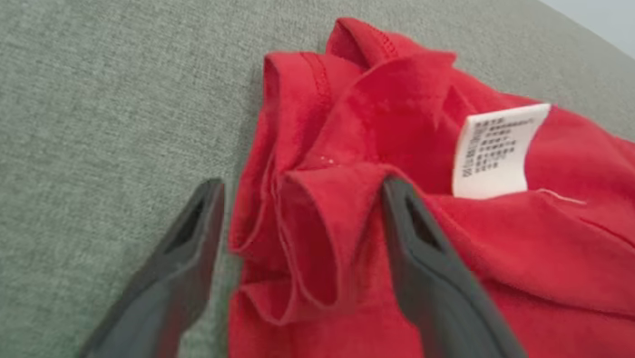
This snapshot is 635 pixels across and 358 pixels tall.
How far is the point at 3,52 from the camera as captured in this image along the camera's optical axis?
0.11 m

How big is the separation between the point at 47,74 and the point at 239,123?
0.06 m

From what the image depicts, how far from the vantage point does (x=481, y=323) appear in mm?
71

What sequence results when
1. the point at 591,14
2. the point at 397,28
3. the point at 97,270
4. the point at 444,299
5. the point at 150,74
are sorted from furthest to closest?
1. the point at 591,14
2. the point at 397,28
3. the point at 150,74
4. the point at 97,270
5. the point at 444,299

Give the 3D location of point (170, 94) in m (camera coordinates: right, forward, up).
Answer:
(-0.044, 0.131, 0.025)

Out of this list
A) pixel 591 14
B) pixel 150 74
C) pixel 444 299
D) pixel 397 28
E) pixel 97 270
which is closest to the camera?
pixel 444 299

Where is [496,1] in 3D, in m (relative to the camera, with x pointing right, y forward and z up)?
(0.117, 0.293, 0.116)

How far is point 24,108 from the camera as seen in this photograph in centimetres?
10.8

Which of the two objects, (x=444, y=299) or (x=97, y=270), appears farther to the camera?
(x=97, y=270)

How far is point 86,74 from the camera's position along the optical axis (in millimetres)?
120

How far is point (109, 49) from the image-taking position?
0.13 m

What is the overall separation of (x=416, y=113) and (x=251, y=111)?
2.04 inches

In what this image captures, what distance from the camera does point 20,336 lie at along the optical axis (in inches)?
3.45

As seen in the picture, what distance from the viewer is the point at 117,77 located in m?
0.12

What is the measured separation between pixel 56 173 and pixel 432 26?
18.8cm

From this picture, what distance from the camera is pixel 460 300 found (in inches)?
2.96

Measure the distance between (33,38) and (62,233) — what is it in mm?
58

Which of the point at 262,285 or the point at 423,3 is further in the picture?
the point at 423,3

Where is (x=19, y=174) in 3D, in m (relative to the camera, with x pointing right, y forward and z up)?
(-0.071, 0.100, 0.001)

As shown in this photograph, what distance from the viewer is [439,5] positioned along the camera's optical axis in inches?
9.67

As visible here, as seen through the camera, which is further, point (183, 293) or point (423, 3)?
point (423, 3)

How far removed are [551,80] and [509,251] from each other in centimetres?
17.2

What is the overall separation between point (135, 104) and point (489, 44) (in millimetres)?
200
